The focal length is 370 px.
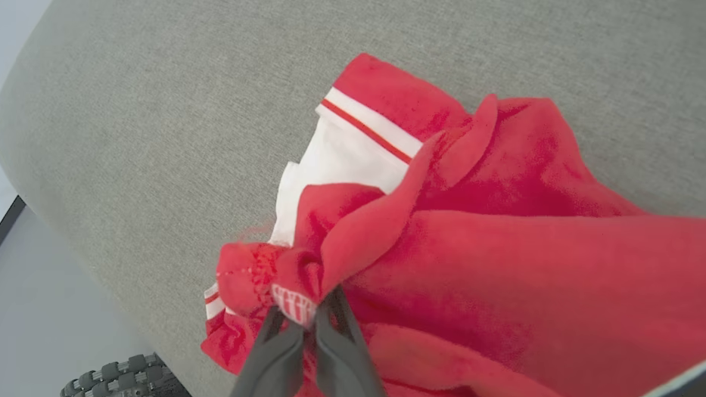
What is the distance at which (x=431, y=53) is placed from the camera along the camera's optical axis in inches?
9.08

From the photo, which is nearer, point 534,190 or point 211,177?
point 534,190

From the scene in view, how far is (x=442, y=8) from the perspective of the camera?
24.0 cm

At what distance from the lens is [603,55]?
0.207 m

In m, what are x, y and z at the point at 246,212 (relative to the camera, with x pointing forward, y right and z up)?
(0.237, -0.070, -0.010)

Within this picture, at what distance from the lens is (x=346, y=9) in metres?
0.260

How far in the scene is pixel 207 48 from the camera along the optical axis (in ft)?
0.948

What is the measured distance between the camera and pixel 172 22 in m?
0.315

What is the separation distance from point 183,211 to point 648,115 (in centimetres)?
27.1

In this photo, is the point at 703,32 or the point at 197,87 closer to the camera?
the point at 703,32

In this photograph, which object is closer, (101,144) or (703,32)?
(703,32)

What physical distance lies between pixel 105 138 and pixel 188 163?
10.9 cm

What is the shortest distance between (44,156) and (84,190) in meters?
0.084

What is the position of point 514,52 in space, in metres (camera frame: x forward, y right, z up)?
(0.219, 0.086, 0.079)

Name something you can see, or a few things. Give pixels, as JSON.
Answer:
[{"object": "garment", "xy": [502, 265]}]

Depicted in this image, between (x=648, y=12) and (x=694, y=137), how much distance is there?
0.073 m

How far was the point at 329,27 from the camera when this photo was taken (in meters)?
0.258

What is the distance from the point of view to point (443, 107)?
199 millimetres
